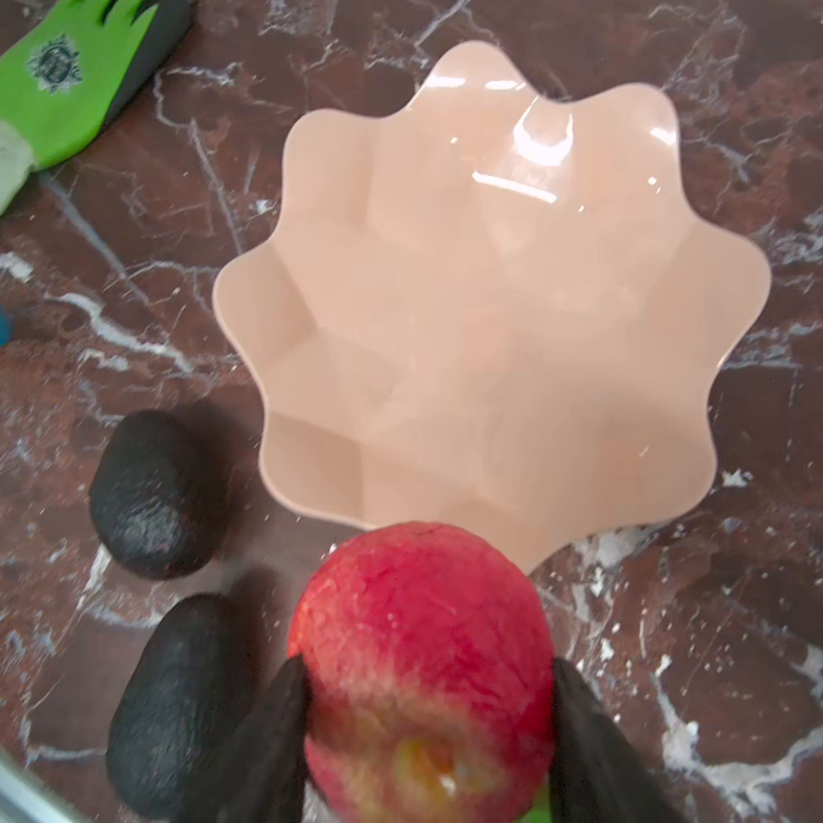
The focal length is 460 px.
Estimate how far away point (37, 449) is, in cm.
29.9
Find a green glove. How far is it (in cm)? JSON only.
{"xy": [61, 84], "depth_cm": 33.8}
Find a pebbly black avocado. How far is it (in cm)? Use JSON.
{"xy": [157, 490], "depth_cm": 22.7}
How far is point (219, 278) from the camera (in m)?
0.228
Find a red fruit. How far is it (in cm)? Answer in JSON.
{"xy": [422, 638], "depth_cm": 7.5}
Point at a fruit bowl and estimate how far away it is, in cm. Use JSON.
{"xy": [490, 306], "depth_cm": 28.0}
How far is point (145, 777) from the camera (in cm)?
20.4
